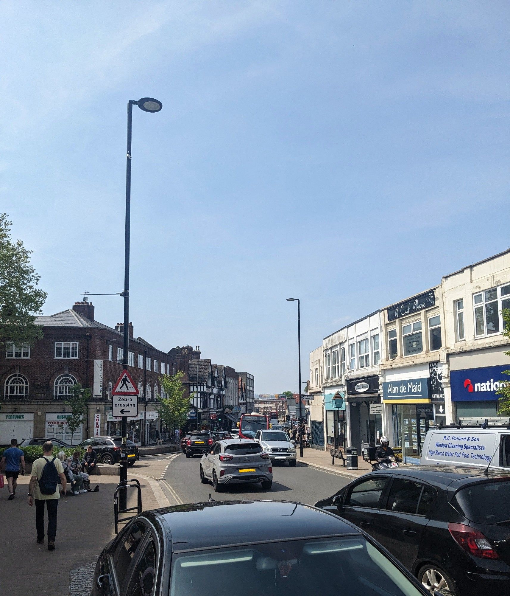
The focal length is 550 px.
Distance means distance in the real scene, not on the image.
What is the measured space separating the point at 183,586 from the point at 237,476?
14.3 metres

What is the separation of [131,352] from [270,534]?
53.1 m

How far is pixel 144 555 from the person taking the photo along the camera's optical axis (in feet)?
11.6

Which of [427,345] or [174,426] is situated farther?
[174,426]

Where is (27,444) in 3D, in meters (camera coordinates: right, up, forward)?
(-13.64, -8.74, 32.81)

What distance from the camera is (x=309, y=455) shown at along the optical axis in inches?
1378

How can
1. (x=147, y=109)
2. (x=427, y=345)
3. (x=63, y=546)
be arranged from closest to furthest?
(x=63, y=546) < (x=147, y=109) < (x=427, y=345)

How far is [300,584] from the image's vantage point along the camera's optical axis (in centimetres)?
310

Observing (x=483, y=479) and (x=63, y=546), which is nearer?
(x=483, y=479)

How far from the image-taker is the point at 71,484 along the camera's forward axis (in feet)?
53.5

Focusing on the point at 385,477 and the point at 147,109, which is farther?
the point at 147,109

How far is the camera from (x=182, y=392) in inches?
2231

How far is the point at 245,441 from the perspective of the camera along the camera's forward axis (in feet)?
59.0

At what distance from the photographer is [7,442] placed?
148 feet

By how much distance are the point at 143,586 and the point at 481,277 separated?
802 inches

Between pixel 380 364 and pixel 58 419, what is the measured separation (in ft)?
94.6

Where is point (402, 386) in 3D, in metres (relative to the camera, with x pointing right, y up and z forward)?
(7.32, -4.40, 27.16)

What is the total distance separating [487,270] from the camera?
20828mm

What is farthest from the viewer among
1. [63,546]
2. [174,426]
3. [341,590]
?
[174,426]

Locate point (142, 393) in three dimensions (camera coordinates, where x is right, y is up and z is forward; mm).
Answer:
(-12160, -10305, 59375)

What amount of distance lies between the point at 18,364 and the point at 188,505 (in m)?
46.8

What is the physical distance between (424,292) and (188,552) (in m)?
23.5

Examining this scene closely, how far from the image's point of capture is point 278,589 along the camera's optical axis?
3.05 metres
